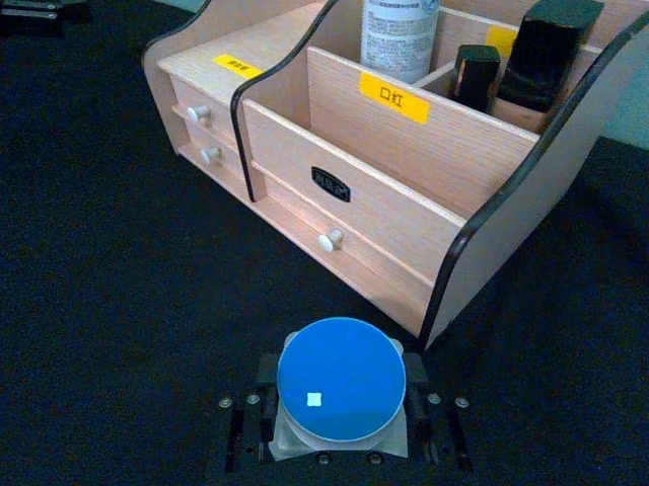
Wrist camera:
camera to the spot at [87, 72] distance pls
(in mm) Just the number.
481
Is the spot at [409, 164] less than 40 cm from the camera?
yes
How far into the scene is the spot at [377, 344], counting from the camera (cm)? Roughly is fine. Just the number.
15
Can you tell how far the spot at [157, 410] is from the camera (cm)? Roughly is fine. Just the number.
22
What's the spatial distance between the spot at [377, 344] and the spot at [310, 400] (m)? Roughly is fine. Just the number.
0.03
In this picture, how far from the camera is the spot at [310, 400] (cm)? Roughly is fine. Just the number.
14
